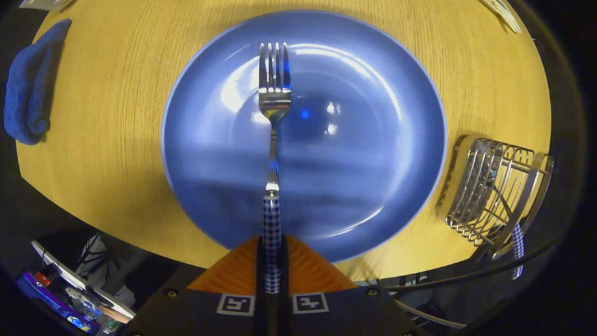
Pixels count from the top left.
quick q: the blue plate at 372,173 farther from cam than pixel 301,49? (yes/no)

Yes

